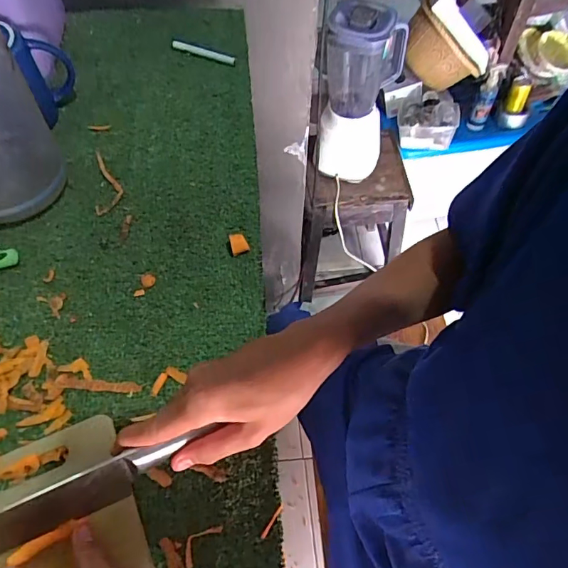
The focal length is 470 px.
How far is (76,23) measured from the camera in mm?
692

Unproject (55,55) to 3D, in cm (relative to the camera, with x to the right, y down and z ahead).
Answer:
(-26.0, -25.8, 54.7)

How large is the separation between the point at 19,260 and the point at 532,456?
48.0 centimetres

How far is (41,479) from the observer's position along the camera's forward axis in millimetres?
339

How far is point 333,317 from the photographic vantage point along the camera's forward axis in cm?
34.7

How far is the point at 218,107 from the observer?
58.3cm

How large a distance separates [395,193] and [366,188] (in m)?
0.08

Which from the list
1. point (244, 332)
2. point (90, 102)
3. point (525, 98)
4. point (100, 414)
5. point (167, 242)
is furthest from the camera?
point (525, 98)

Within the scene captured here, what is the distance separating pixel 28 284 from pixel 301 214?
851 mm

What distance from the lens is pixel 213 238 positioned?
1.551 feet

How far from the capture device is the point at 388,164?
135.2cm

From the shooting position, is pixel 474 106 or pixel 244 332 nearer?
pixel 244 332

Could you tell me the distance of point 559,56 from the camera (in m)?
1.41

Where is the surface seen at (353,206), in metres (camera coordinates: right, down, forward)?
(0.183, -0.205, 1.262)

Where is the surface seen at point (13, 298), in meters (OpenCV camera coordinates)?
(-0.252, 0.014, 0.437)

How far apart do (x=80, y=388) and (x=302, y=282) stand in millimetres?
1125

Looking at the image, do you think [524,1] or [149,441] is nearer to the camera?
[149,441]

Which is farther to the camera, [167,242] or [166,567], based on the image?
[167,242]

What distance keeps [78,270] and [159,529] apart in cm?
25.3

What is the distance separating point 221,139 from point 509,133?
122.0 cm

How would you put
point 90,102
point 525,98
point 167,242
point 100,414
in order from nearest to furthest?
point 100,414, point 167,242, point 90,102, point 525,98

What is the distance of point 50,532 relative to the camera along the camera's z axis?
1.008 feet

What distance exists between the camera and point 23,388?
1.250 feet
